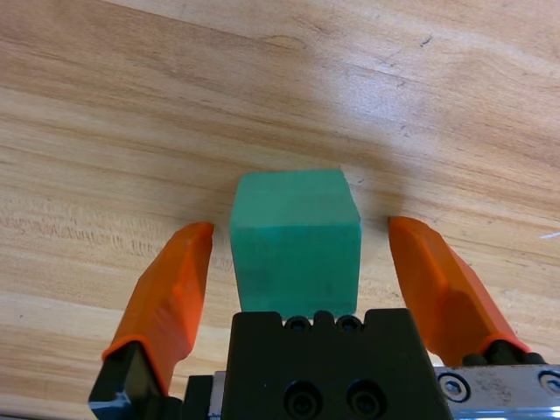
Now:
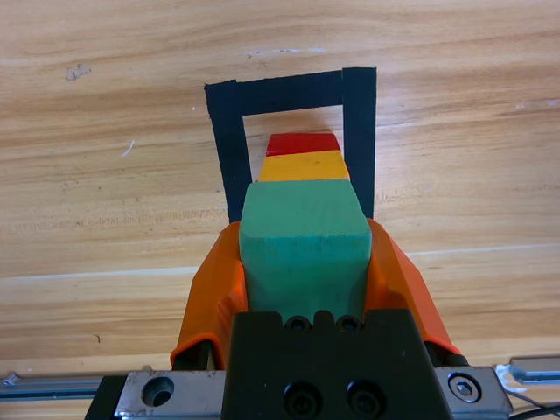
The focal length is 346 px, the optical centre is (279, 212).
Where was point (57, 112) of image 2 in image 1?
[511, 153]
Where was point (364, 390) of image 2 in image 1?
on the gripper
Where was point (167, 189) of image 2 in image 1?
[553, 290]
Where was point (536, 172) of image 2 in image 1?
out of view
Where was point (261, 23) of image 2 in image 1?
out of view
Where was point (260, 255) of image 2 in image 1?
moved
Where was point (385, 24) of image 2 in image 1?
out of view
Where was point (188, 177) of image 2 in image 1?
out of view
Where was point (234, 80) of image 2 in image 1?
out of view
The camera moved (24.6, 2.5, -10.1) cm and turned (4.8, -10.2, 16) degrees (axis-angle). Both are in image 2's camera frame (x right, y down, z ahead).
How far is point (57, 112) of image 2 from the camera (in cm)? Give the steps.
Match in image 1: (511, 153)
Lens distortion: small
Corrected for the turn = (511, 153) rotated by (-4.8, 10.2, -16) degrees = (580, 98)
Disparity in x = 580 - 57 = 523 px
Pixels from centre = 580 - 279 = 301 px
Depth = (focal length * move right - pixels from centre * move ahead) / disparity = (346 * 24.6 - 301 * (-10.1)) / 523 = (8511.6 - (-3040.1)) / 523 = 11551.7 / 523 = 22.1 cm
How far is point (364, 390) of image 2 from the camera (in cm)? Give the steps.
Match in image 1: it moves with the camera, so can't triangulate
Depth ≈ 6.6 cm
